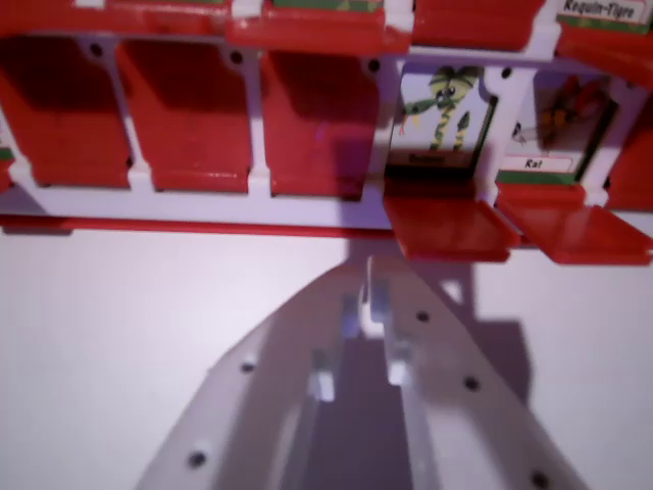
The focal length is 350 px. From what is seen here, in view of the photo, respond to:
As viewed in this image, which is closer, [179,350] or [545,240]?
[545,240]

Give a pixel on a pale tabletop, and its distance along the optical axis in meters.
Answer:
(112, 337), 0.110 meters

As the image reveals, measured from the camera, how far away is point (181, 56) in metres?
0.080

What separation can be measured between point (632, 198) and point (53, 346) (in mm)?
179

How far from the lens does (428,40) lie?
0.254 feet

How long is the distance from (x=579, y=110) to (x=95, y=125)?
12.7cm

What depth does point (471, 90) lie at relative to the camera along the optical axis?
9.0 centimetres

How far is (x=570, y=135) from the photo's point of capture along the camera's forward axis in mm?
100

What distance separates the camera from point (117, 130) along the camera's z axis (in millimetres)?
91

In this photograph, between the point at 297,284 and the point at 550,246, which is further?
the point at 297,284

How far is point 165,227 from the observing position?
0.111 meters

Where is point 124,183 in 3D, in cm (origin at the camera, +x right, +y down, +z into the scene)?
(-5.6, -1.4, 9.9)

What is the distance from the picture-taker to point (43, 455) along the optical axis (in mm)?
102

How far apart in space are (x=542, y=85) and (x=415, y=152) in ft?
0.115

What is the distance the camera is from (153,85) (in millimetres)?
83

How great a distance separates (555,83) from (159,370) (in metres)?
0.137

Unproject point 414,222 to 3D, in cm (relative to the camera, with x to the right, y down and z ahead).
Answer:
(2.2, -0.2, 8.7)
